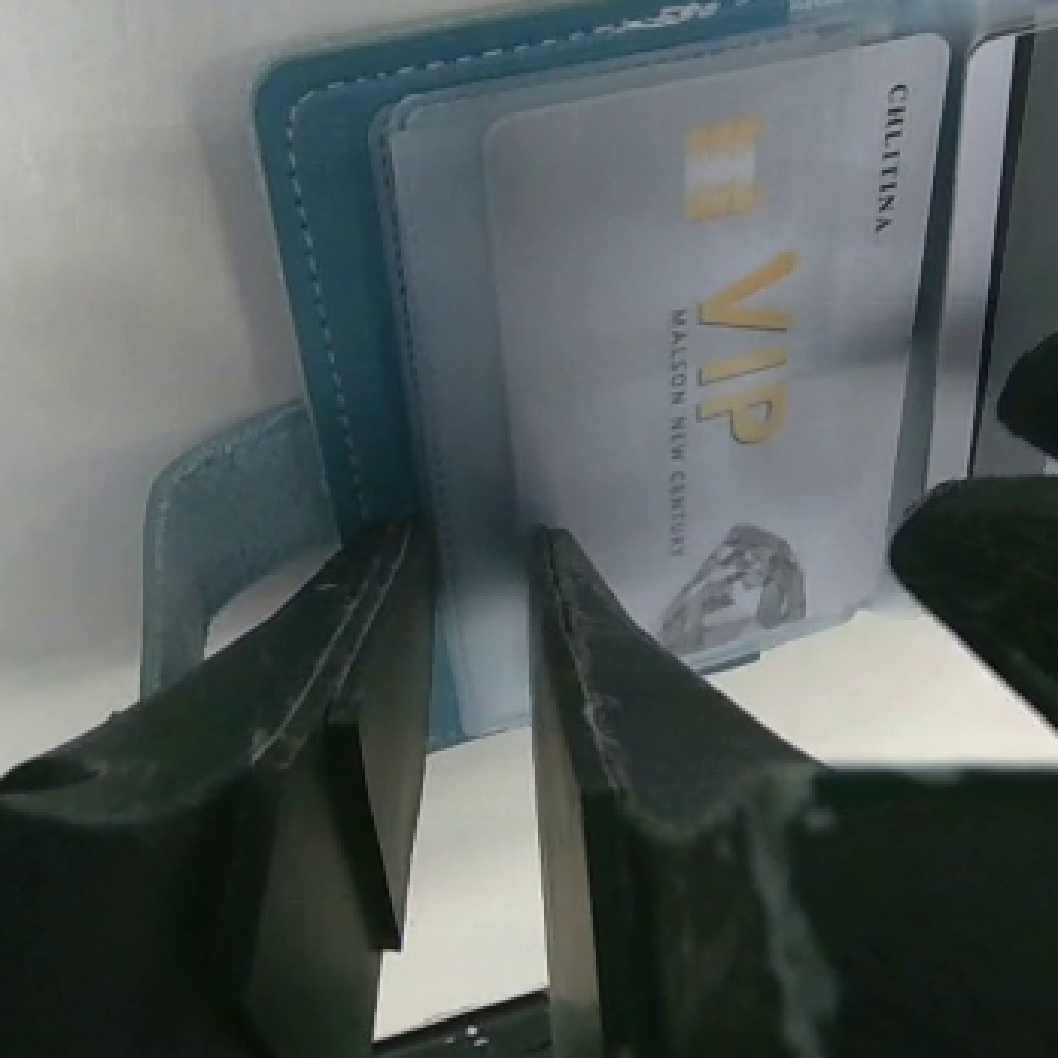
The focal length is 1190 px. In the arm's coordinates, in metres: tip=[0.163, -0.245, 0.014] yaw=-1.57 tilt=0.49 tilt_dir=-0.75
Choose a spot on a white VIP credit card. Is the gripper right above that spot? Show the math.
White VIP credit card: pixel (709, 238)
Spot straight below the gripper: (472, 539)
Offset right in the picture ≈ 0.027 m
Offset up in the picture ≈ 0.039 m
Picture right, in the arm's axes = (cos(yaw), sin(yaw)) = (cos(-1.57), sin(-1.57)) = (0.001, -1.000)
Picture up, in the arm's axes = (-sin(yaw), cos(yaw)) = (1.000, 0.001)
Move = offset right * picture right + offset up * picture up = 0.027 * (0.001, -1.000) + 0.039 * (1.000, 0.001) = (0.039, -0.027) m
New position = tip + move = (0.163, -0.245) + (0.039, -0.027) = (0.202, -0.272) m
Distance to move = sqrt(0.039^2 + (-0.027)^2) = 0.047 m
Lined up (within 0.02 m)? 0.047 >= 0.02, so no
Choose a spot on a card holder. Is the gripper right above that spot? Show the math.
Card holder: pixel (451, 214)
Spot straight below the gripper: (472, 539)
Offset right in the picture ≈ -0.002 m
Offset up in the picture ≈ 0.045 m
Picture right, in the arm's axes = (cos(yaw), sin(yaw)) = (cos(-1.57), sin(-1.57)) = (0.001, -1.000)
Picture up, in the arm's axes = (-sin(yaw), cos(yaw)) = (1.000, 0.001)
Move = offset right * picture right + offset up * picture up = -0.002 * (0.001, -1.000) + 0.045 * (1.000, 0.001) = (0.045, 0.002) m
New position = tip + move = (0.163, -0.245) + (0.045, 0.002) = (0.208, -0.243) m
Distance to move = sqrt(0.045^2 + 0.002^2) = 0.045 m
Lined up (within 0.02 m)? 0.045 >= 0.02, so no
